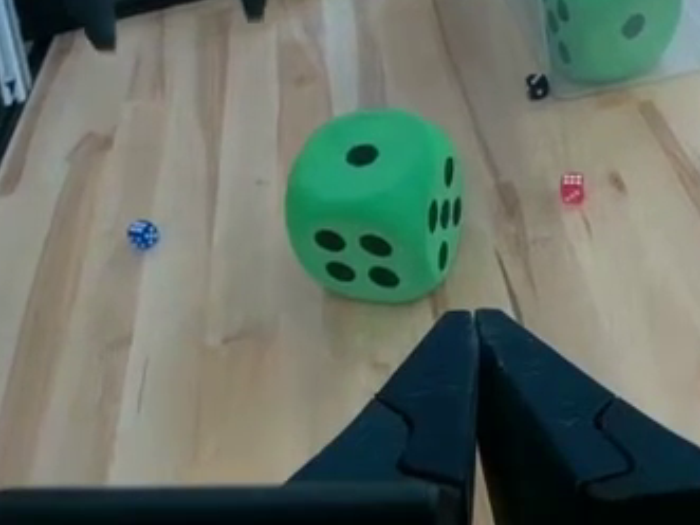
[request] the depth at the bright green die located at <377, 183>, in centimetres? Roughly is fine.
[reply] 34
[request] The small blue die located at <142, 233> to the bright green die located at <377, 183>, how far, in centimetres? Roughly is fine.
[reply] 20
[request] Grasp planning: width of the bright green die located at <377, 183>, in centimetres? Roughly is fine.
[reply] 9
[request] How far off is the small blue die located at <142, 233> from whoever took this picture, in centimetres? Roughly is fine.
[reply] 45
